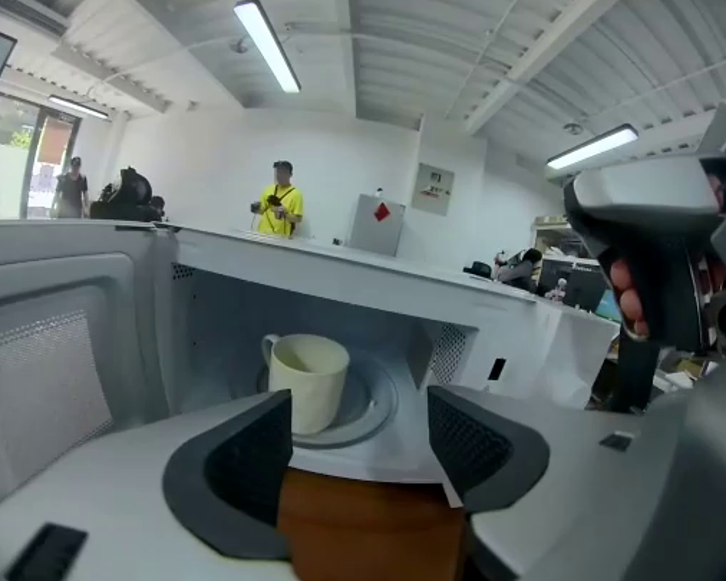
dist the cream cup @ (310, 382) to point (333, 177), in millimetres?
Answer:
Around 2874 millimetres, point to point.
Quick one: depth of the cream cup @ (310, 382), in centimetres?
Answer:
Looks like 20.4 centimetres.
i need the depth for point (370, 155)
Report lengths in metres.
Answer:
It's roughly 2.556 metres from the lens.
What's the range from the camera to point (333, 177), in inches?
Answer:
Somewhere near 102.0 inches.
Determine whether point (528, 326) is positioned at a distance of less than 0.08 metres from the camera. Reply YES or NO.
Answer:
NO
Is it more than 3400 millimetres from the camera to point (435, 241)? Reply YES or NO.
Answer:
NO
